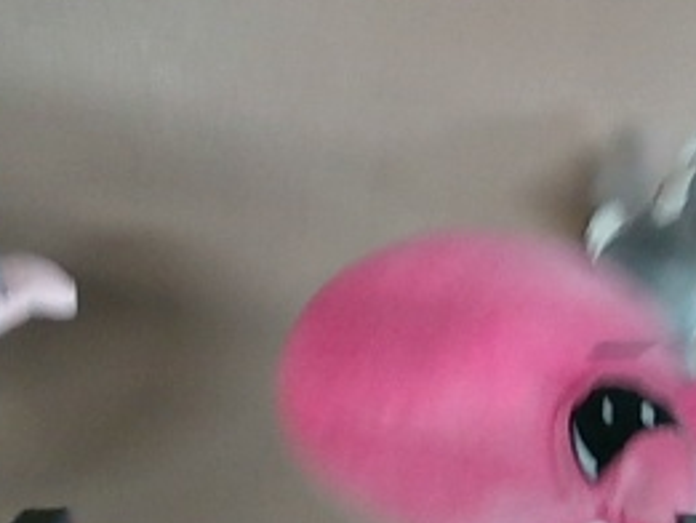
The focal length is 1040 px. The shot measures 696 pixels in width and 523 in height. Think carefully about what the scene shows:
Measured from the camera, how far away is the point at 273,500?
0.715 meters

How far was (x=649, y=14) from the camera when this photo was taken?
34.68 inches

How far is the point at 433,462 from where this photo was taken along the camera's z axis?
40.5 centimetres

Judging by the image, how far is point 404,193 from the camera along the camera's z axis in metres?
0.745

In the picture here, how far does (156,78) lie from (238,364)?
0.625 ft

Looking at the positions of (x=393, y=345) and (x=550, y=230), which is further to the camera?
(x=550, y=230)

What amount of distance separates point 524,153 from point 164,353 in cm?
33.0

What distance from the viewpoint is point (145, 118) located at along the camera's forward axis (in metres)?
0.618

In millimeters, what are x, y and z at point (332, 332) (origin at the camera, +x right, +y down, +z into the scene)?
(-6, 29, 439)

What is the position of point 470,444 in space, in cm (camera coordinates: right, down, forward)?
(4.7, 6.9, 39.8)

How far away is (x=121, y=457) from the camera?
2.109 ft

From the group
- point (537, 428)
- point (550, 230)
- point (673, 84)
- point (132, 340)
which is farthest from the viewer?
point (673, 84)

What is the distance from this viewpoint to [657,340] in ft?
1.394

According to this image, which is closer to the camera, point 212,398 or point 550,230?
point 212,398

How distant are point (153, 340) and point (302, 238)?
0.394 ft

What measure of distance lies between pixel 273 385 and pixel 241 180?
14.1cm

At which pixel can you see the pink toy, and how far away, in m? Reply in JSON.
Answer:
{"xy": [473, 388], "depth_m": 0.400}

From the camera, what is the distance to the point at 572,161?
2.780ft
